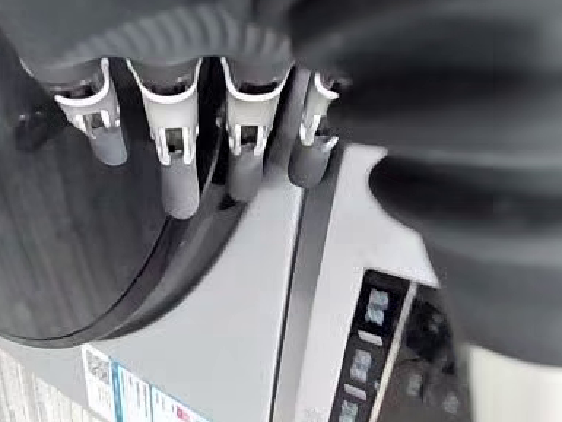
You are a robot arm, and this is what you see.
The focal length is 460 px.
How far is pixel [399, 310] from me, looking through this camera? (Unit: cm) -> 17.4 centimeters.
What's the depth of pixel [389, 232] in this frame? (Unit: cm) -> 16.5 centimeters.
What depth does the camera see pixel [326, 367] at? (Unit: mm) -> 199 millimeters.
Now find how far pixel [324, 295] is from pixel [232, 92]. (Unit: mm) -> 93 millimeters.
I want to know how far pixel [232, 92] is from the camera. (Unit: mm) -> 134 millimeters.
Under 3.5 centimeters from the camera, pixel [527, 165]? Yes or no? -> No.
